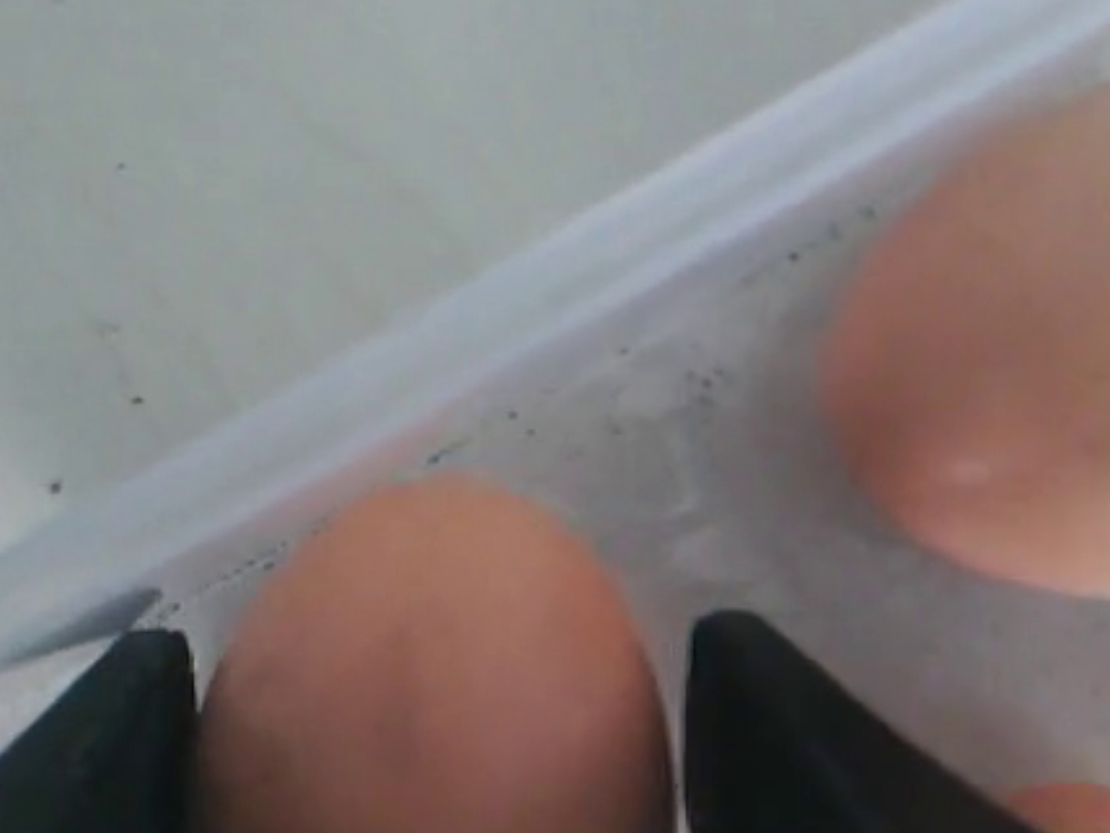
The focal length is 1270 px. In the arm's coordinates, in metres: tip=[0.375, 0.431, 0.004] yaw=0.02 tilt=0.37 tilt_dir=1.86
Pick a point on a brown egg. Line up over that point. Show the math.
Brown egg: pixel (435, 813)
Where the gripper would land: (439, 720)
Gap right in the picture ~ 0.002 m
Gap up in the picture ~ 0.000 m
Picture right, in the arm's axes = (cos(yaw), sin(yaw)) = (cos(0.02), sin(0.02)) = (1.000, 0.020)
Picture up, in the arm's axes = (-sin(yaw), cos(yaw)) = (-0.020, 1.000)
Move = gap right * picture right + gap up * picture up = 0.002 * (1.000, 0.020) + 0.000 * (-0.020, 1.000) = (0.002, 0.000) m
New position = tip + move = (0.375, 0.431) + (0.002, 0.000) = (0.377, 0.431) m
Distance to move = sqrt(0.002**2 + 0.000**2) = 0.002 m
Already lined up (within 0.02 m)? 0.002 < 0.02, so yes
